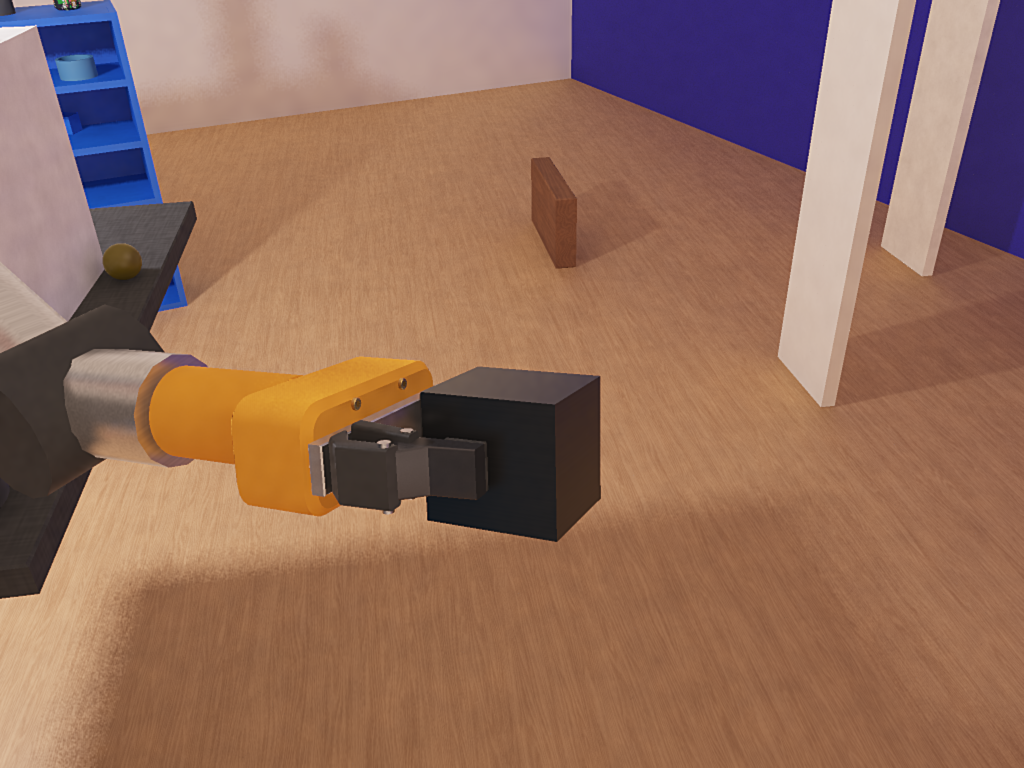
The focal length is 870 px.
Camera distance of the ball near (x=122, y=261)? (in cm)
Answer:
100.8
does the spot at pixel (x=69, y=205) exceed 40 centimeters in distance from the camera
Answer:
Yes.
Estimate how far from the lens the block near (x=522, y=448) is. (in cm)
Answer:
30.1
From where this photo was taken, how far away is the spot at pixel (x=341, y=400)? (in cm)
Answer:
32.6
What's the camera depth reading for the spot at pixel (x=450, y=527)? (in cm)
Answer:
171.3
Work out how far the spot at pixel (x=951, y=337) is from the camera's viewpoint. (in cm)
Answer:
231.7
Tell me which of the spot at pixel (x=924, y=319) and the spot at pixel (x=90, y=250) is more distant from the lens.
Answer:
spot at pixel (x=924, y=319)
